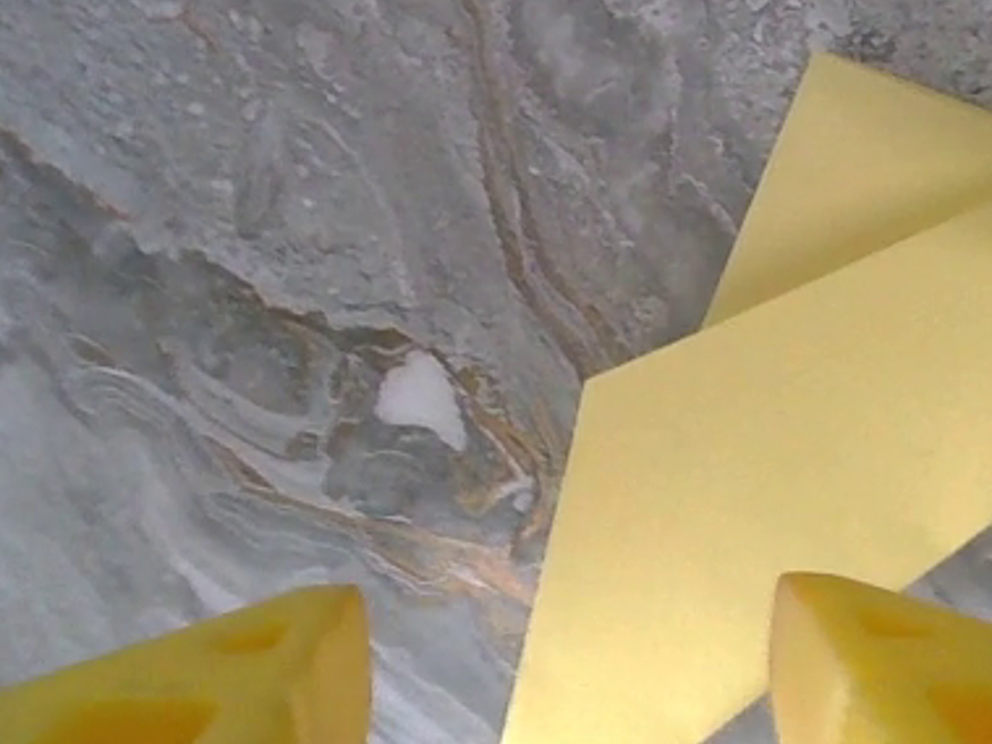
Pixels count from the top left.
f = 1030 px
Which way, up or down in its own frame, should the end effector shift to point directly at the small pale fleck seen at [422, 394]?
It's down in the gripper's frame.
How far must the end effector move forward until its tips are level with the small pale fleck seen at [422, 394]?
Estimated 10.7 centimeters.
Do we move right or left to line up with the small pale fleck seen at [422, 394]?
Left, that's it.
